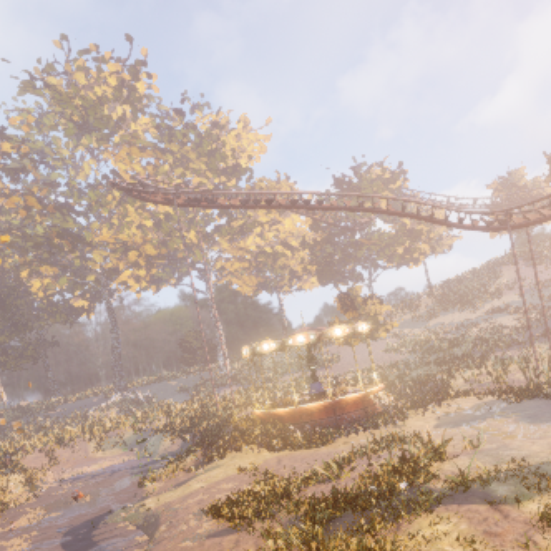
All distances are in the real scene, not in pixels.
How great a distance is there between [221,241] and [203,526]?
174 ft

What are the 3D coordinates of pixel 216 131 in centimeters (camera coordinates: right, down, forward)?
(-646, -1593, 6507)

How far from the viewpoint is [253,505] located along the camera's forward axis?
13.9m

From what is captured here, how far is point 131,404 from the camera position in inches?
2447

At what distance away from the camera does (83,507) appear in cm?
2198

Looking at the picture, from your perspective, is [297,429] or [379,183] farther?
[379,183]

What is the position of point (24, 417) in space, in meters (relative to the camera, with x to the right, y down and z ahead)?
(-31.86, 18.48, 68.39)

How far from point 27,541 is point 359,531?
13474 mm

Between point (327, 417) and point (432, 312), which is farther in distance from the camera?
point (432, 312)

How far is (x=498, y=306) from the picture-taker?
5598cm

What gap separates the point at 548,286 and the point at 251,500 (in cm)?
5404

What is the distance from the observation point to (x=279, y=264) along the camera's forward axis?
219ft

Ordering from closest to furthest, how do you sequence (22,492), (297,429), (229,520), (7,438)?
1. (229,520)
2. (297,429)
3. (22,492)
4. (7,438)

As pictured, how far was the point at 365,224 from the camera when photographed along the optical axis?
59371mm

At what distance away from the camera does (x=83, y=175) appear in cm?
6626

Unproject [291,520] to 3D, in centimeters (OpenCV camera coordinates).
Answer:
(39, 597, 1218)

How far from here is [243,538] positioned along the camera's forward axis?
1160 cm

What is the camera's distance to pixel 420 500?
1111cm

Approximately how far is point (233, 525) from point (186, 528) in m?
1.47

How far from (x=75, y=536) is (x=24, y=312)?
4733 cm

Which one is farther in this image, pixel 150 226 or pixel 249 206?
pixel 150 226

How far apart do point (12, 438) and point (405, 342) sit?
4015 cm

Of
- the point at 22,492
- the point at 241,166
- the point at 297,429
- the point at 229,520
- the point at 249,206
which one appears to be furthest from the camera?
the point at 241,166
